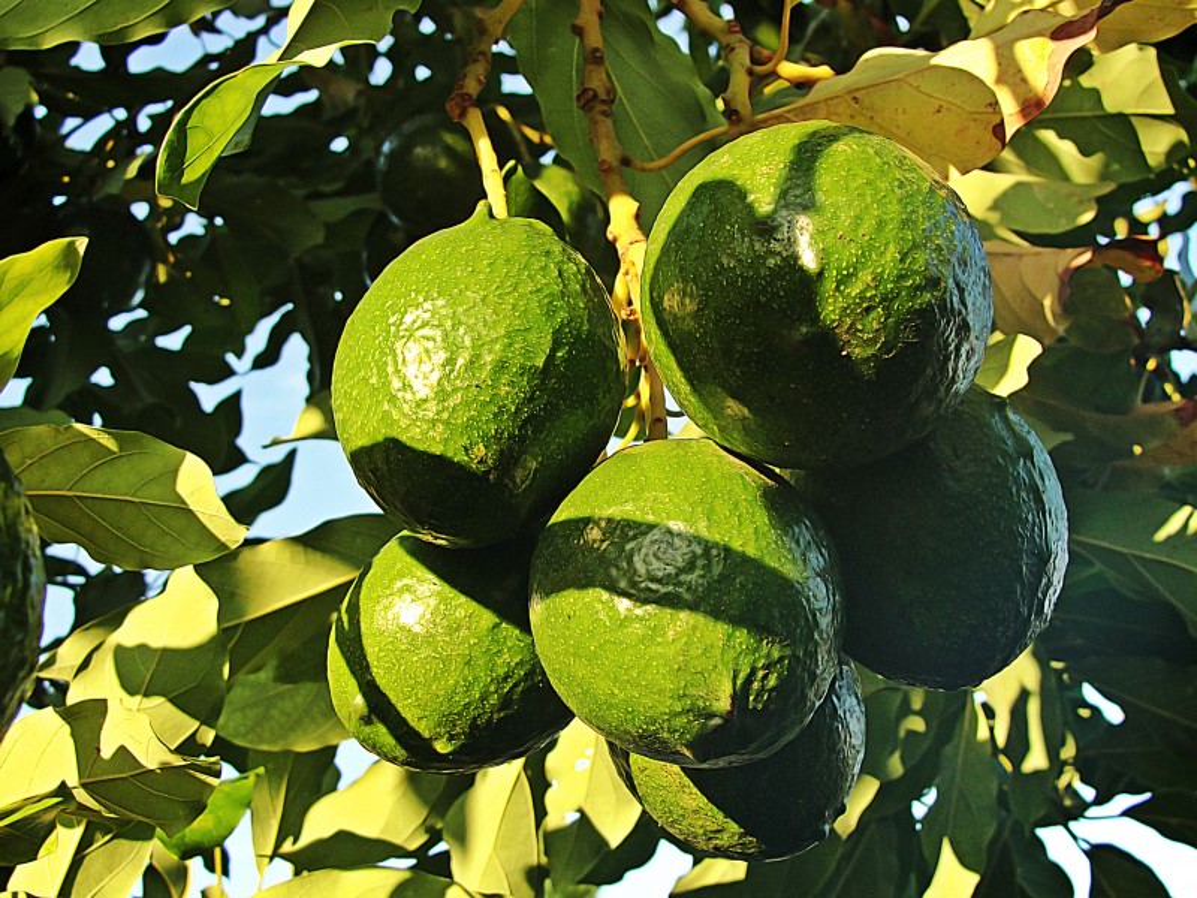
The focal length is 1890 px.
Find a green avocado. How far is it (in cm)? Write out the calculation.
Location: (816, 295)
Edges: (666, 205), (968, 385)
Size in pixels = √((968 − 666)² + (385 − 205)²) = 352 px
Physical size ≈ 8.9 cm
Distance = focal length × physical size / size in pixels = 1890 × 8.9 / 352 = 47.8 cm
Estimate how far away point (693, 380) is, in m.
0.49
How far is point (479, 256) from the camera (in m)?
0.51
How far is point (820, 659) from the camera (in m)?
0.48
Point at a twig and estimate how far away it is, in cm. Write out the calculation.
Location: (487, 162)
Edges: (470, 107), (503, 217)
Size in pixels = √((503 − 470)² + (217 − 107)²) = 115 px
Physical size ≈ 3.4 cm
Distance = focal length × physical size / size in pixels = 1890 × 3.4 / 115 = 55.9 cm
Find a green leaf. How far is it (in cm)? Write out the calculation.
Location: (294, 567)
Edges: (217, 596), (395, 529)
Size in pixels = √((395 − 217)² + (596 − 529)²) = 190 px
Physical size ≈ 6.4 cm
Distance = focal length × physical size / size in pixels = 1890 × 6.4 / 190 = 63.7 cm
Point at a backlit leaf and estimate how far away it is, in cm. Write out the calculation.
Location: (373, 817)
Edges: (279, 855), (467, 780)
Size in pixels = √((467 − 279)² + (855 − 780)²) = 202 px
Physical size ≈ 7.5 cm
Distance = focal length × physical size / size in pixels = 1890 × 7.5 / 202 = 70.2 cm
